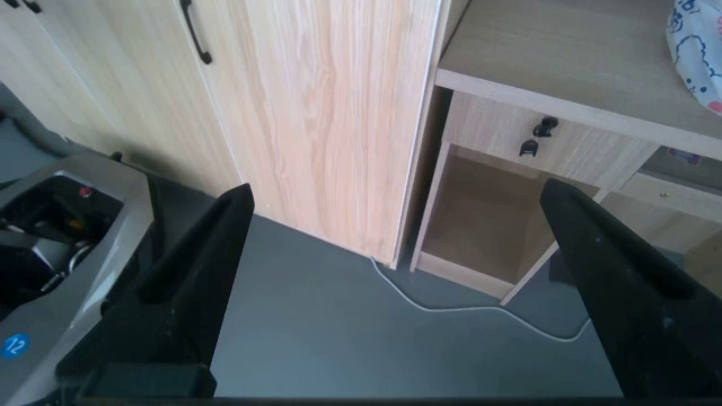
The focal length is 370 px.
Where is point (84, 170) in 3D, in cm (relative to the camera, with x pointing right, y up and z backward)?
(-71.1, 10.2, -96.1)

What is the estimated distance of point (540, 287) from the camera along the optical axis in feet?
3.489

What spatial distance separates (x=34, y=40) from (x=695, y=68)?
1254 mm

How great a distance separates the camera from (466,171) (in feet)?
3.679

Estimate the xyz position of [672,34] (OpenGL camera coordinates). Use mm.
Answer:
(434, 244, -516)

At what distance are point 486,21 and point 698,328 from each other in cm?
62.8

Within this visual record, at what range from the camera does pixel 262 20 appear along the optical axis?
577 millimetres

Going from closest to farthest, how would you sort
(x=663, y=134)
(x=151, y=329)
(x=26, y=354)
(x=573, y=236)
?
(x=151, y=329) → (x=573, y=236) → (x=663, y=134) → (x=26, y=354)

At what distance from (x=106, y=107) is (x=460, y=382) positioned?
1136 millimetres

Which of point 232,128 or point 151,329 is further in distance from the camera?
point 232,128

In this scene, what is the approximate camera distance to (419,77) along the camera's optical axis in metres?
0.548

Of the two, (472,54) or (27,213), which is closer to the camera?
(472,54)

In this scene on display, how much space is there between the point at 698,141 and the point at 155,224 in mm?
1049

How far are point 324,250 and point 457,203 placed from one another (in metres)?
0.408

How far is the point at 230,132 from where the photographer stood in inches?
32.47

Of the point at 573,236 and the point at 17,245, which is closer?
the point at 573,236

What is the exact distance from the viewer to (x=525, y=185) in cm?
110.1

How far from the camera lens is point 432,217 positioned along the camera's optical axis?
3.200ft

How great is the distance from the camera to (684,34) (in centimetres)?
49.8

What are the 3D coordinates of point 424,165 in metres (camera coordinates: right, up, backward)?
(0.131, 0.091, -0.756)

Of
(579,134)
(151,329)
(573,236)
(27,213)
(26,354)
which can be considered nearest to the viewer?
(151,329)

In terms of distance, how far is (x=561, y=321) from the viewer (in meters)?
1.014

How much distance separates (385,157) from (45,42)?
2.690 ft
